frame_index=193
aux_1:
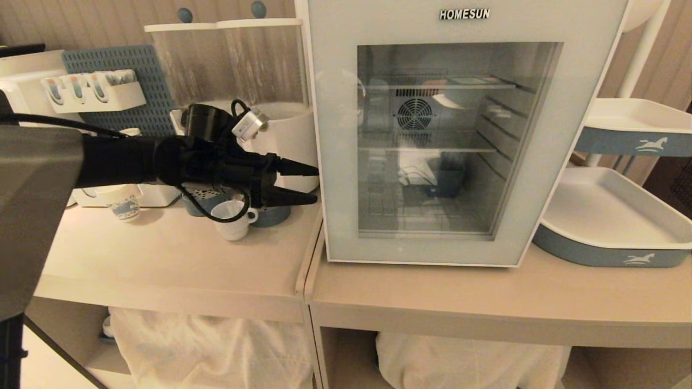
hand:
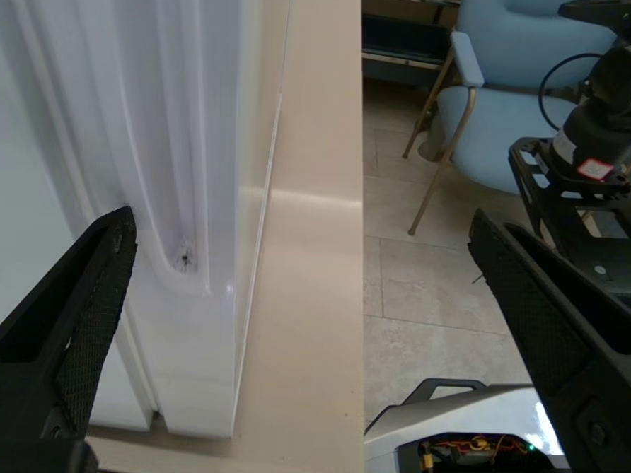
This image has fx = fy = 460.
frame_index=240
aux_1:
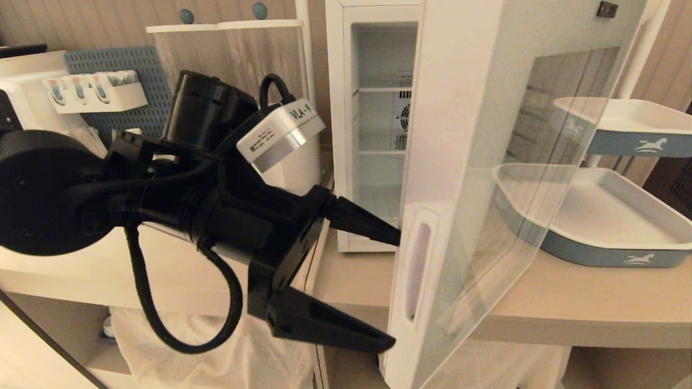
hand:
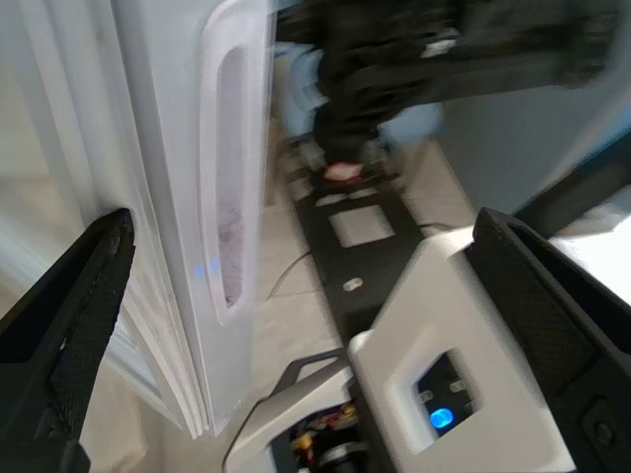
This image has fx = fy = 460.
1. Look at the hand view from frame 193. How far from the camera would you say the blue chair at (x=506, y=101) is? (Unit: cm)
152.0 centimetres
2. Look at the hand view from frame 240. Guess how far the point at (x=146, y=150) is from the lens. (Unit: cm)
10.8 centimetres
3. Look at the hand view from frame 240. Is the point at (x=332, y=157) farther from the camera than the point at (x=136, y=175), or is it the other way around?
The point at (x=332, y=157)
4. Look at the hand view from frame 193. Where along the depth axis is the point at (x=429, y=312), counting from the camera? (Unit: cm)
158.8 centimetres
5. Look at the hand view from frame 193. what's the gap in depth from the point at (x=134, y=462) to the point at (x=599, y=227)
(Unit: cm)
40.1 centimetres
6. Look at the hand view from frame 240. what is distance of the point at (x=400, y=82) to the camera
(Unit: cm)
48.8 centimetres
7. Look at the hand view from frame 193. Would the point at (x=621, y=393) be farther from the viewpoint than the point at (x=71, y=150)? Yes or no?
No
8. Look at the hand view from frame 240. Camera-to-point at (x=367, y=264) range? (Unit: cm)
57.7 centimetres
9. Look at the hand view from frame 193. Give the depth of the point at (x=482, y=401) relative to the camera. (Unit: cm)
106.7 centimetres
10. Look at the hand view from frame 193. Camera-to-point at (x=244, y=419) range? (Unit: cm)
30.0 centimetres
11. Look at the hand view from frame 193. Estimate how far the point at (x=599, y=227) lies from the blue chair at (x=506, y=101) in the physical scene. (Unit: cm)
98.9 centimetres
